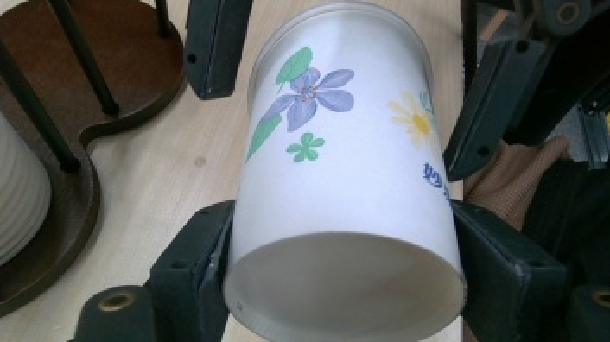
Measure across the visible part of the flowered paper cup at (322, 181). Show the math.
Real span: about 4.3 cm
Opposite edges: (239, 195), (442, 163)
Span in pixels = sqrt((442 - 239)^2 + (195 - 163)^2) = 206 px
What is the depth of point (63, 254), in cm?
15.7
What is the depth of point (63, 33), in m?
0.213
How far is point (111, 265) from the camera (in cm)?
16.9
